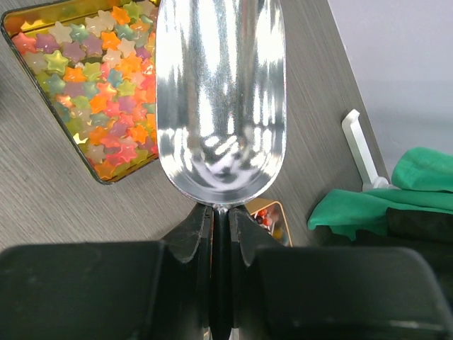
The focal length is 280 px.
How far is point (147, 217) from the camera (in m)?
0.347
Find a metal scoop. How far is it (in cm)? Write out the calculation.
Location: (221, 58)
Opposite edges: (160, 155), (284, 153)
Span in pixels = sqrt((284 - 160)**2 + (155 - 153)**2) = 124 px
True span ~ 5.9 cm
Depth = focal length * true span / span in pixels = 280 * 5.9 / 124 = 13.3 cm
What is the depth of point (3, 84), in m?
0.269
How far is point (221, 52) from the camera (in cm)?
12.4
